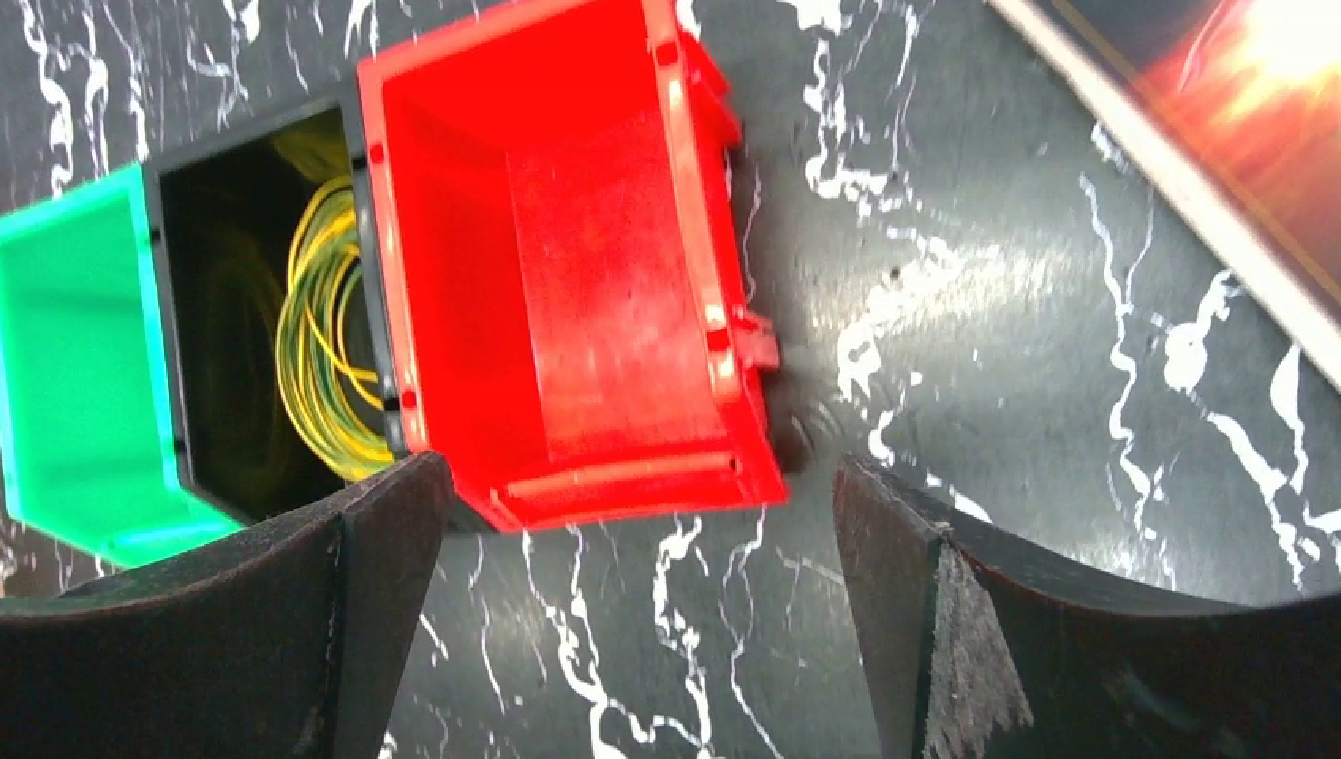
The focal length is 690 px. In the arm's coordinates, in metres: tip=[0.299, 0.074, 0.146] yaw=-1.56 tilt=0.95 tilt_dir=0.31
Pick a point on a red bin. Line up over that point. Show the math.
Red bin: pixel (584, 348)
Spot straight below the gripper: (737, 445)
Offset right in the image ≈ -0.083 m
Offset up in the image ≈ 0.038 m
Image right, in the arm's axes = (cos(yaw), sin(yaw)) = (cos(-1.56), sin(-1.56)) = (0.011, -1.000)
Image up, in the arm's axes = (-sin(yaw), cos(yaw)) = (1.000, 0.011)
Move = offset right · image right + offset up · image up = -0.083 · (0.011, -1.000) + 0.038 · (1.000, 0.011) = (0.037, 0.083) m
New position = tip + move = (0.299, 0.074) + (0.037, 0.083) = (0.336, 0.157) m
Length of the move = √(0.037² + 0.083²) = 0.091 m
Lined up before the move (within 0.02 m)? 0.091 ≥ 0.02, so no
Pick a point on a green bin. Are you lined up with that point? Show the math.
Green bin: pixel (95, 490)
Spot straight below the gripper: (737, 445)
Offset right in the image ≈ -0.343 m
Offset up in the image ≈ -0.028 m
Image right, in the arm's axes = (cos(yaw), sin(yaw)) = (cos(-1.56), sin(-1.56)) = (0.011, -1.000)
Image up, in the arm's axes = (-sin(yaw), cos(yaw)) = (1.000, 0.011)
Move = offset right · image right + offset up · image up = -0.343 · (0.011, -1.000) + (-0.028) · (1.000, 0.011) = (-0.032, 0.343) m
New position = tip + move = (0.299, 0.074) + (-0.032, 0.343) = (0.267, 0.417) m
Length of the move = √((-0.032)² + 0.343²) = 0.344 m
Lined up (within 0.02 m)? 0.344 ≥ 0.02, so no
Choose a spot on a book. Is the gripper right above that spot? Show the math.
Book: pixel (1204, 78)
Spot straight below the gripper: (737, 445)
Offset right in the image ≈ 0.139 m
Offset up in the image ≈ 0.114 m
Image right, in the arm's axes = (cos(yaw), sin(yaw)) = (cos(-1.56), sin(-1.56)) = (0.011, -1.000)
Image up, in the arm's axes = (-sin(yaw), cos(yaw)) = (1.000, 0.011)
Move = offset right · image right + offset up · image up = 0.139 · (0.011, -1.000) + 0.114 · (1.000, 0.011) = (0.116, -0.138) m
New position = tip + move = (0.299, 0.074) + (0.116, -0.138) = (0.415, -0.064) m
Length of the move = √(0.116² + (-0.138)²) = 0.180 m
Lined up (within 0.02 m)? 0.180 ≥ 0.02, so no
